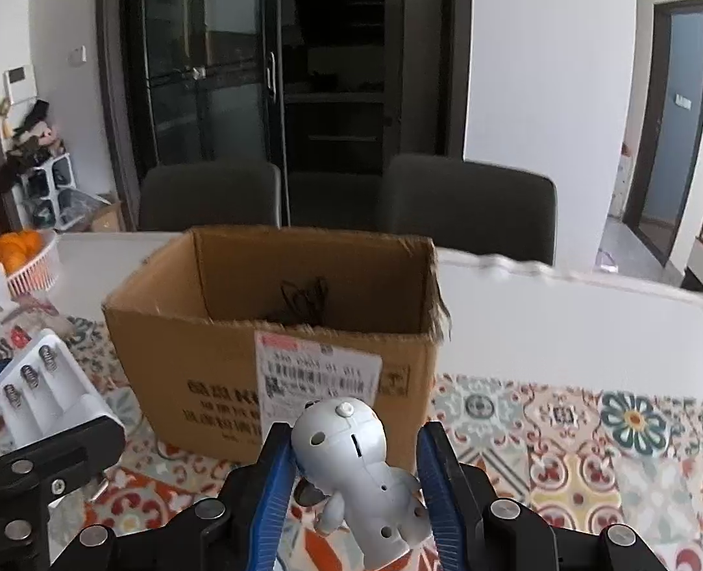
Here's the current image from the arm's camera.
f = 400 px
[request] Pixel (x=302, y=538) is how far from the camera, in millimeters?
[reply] Maybe 257 millimeters.
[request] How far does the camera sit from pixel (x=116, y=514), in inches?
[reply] That's 10.1 inches.
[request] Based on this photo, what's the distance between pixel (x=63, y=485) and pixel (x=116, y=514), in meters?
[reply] Looks like 0.244 meters.
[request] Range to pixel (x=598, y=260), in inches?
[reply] Looks like 66.4 inches.
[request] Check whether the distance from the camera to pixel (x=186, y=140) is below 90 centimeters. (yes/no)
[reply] No
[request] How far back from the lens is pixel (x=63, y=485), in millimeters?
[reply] Its depth is about 87 millimeters.
